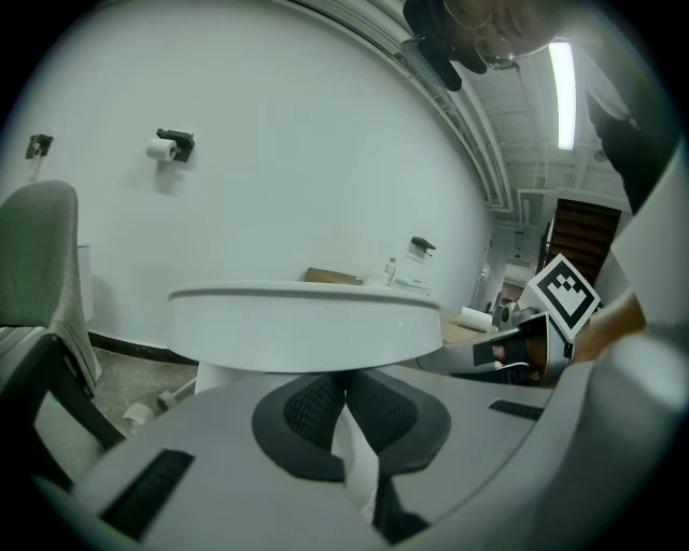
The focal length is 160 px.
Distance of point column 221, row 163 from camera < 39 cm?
no
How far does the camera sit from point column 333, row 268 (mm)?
about 980 mm
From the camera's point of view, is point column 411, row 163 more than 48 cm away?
yes
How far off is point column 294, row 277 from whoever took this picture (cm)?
about 86.7 cm
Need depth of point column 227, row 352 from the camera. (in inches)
about 3.0 in
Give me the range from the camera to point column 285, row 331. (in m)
about 0.081 m
